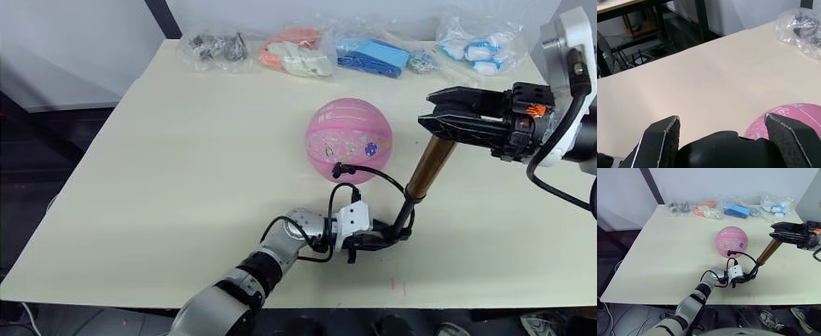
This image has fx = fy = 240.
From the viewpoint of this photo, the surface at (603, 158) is 336 millimeters away.
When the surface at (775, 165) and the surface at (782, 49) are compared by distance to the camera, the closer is the surface at (775, 165).
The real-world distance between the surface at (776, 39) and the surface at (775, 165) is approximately 836 millimeters.
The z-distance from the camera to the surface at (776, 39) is 864 millimeters.
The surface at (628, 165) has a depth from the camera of 63 millimeters.
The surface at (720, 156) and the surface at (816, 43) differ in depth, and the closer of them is the surface at (720, 156).
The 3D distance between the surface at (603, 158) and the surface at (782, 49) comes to 640 millimeters.
